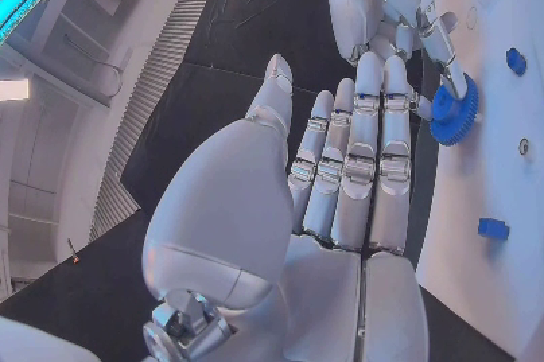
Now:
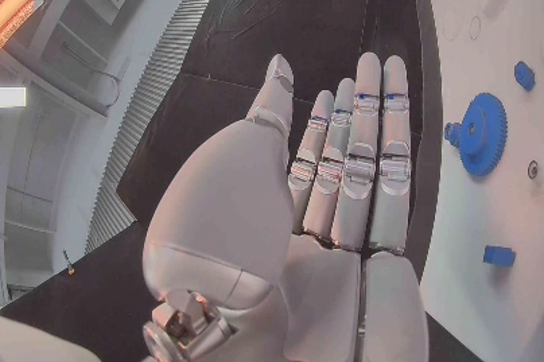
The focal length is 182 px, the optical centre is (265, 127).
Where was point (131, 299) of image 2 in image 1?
[135, 285]
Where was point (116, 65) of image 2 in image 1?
[118, 55]
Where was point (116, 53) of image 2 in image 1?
[118, 43]
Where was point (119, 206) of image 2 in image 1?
[122, 195]
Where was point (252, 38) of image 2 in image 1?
[255, 28]
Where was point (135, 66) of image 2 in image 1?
[137, 56]
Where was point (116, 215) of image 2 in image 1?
[119, 204]
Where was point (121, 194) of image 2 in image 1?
[125, 183]
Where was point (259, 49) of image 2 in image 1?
[261, 38]
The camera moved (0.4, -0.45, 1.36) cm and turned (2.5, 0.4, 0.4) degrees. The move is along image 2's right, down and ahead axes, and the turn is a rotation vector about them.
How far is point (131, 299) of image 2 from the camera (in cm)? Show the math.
Same point in image 1: (135, 285)
Lens distortion: too large to triangulate
Estimated depth: about 47.3 cm
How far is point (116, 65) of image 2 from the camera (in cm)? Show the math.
Same point in image 1: (118, 55)
Lens distortion: too large to triangulate
Estimated depth: about 137.5 cm
